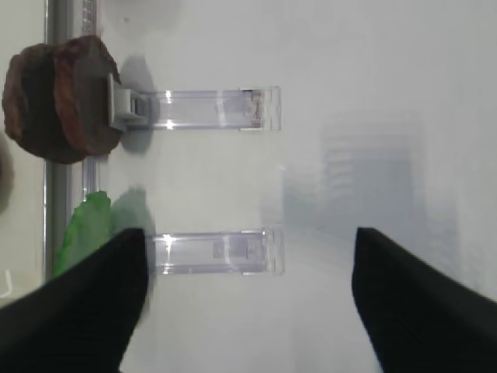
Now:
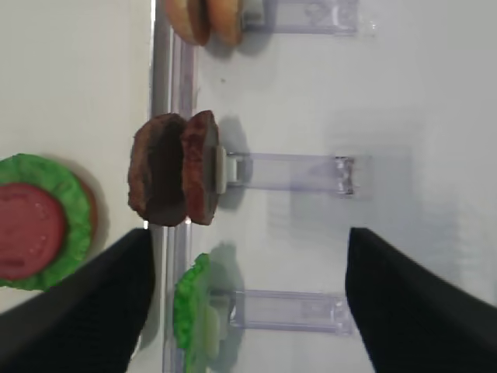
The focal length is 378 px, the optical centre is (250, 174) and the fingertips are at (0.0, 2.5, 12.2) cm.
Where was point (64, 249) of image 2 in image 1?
out of view
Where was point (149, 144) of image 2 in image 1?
[23, 66]
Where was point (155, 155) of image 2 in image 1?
[34, 80]
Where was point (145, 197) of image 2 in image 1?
[20, 123]
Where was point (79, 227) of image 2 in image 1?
out of view
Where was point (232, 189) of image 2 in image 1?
[140, 132]
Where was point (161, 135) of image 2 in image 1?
[41, 60]
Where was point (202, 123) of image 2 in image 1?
[79, 42]
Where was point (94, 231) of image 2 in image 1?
out of view
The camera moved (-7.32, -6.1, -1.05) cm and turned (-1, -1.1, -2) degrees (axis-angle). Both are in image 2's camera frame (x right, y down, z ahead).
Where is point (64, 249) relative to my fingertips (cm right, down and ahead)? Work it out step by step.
Match in image 1: out of view, so can't triangulate
Depth by eye ≈ 33.2 cm
Right of the camera = (x − centre x) × depth ÷ focal length = (64 − 250) × 33.2 ÷ 378 = -16.3 cm
Down from the camera = (y − centre y) × depth ÷ focal length = (249 − 174) × 33.2 ÷ 378 = 6.6 cm
From the fingertips = (right, down, depth) − fingertips = (-16.3, 6.6, 33.2) − (0.0, 2.5, 12.2) = (-16.3, 4.1, 21.0) cm
Between the fingers? no
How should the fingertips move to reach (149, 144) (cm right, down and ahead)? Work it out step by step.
Match in image 1: (23, 66)
Lens distortion: small
Corrected for the turn = (23, 66) rotated by (1, 1.1, 2) degrees = (36, 52)
Shift in x = 36 − 149 = -113 px
Pixels from centre = 36 − 250 = -214 px
Depth = (focal length × move right − pixels from centre × move ahead) ÷ shift = (378 × (-7.32) − (-214) × (-1.05)) ÷ (-113) = (-2766.96 − 224.7) ÷ (-113) = -2991.66 ÷ (-113) = 26.5 cm
Right of the camera = (x − centre x) × depth ÷ focal length = (149 − 250) × 26.5 ÷ 378 = -7.1 cm
Down from the camera = (y − centre y) × depth ÷ focal length = (144 − 174) × 26.5 ÷ 378 = -2.1 cm
From the fingertips = (right, down, depth) − fingertips = (-7.1, -2.1, 26.5) − (0.0, 2.5, 12.2) = (-7.1, -4.6, 14.3) cm
Between the fingers? no
